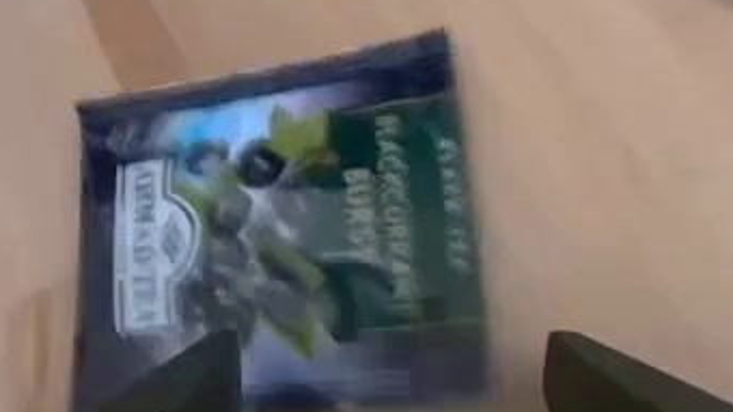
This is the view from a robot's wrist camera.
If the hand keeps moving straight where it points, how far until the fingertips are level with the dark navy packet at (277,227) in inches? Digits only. 1.0
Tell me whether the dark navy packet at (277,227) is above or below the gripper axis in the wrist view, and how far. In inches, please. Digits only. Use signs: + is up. 0.5
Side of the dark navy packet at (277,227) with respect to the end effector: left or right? left
